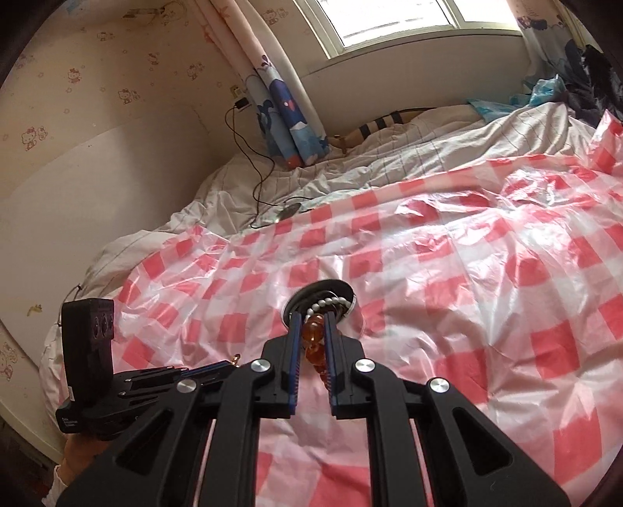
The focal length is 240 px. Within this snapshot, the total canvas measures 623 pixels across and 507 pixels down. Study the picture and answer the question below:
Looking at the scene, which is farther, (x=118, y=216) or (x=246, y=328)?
(x=118, y=216)

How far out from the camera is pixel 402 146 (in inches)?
27.34

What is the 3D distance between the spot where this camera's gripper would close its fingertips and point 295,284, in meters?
0.287

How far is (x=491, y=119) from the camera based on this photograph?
0.546 m

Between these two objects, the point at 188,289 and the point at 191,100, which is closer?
the point at 188,289

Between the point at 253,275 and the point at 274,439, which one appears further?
the point at 253,275

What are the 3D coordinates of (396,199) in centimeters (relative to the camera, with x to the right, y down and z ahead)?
(17.7, -13.3, 47.7)

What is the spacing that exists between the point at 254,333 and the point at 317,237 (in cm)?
23.7

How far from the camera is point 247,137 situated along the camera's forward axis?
3.422 ft

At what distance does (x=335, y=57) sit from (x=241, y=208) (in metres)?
0.778

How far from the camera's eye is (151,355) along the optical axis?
1.182ft

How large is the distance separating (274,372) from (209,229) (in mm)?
751

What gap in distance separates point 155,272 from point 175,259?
2.76 inches

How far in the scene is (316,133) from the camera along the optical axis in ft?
2.900

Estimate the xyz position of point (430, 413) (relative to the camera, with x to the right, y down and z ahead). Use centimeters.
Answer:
(3.5, 4.4, 5.4)

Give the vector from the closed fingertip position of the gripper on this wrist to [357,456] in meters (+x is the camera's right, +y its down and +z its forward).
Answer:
(0.039, 0.139, 0.033)

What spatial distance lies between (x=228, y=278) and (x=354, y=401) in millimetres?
507

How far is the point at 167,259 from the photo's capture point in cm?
53.3

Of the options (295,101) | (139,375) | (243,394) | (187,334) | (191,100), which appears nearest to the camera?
(243,394)

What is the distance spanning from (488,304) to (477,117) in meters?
0.813

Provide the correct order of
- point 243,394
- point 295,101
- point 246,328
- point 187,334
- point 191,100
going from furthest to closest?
point 191,100 → point 295,101 → point 187,334 → point 246,328 → point 243,394

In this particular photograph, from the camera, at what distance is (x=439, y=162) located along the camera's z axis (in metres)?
0.533

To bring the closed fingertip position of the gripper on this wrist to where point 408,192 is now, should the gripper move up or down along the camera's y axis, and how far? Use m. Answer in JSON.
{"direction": "up", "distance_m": 0.184}

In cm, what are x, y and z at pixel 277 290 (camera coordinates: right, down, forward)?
(-6.1, 4.9, 41.0)

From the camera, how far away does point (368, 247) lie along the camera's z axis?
417mm

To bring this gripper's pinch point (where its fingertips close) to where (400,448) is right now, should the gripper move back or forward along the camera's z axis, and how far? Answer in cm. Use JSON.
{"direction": "back", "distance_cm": 8.8}

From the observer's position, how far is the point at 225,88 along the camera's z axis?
0.947m
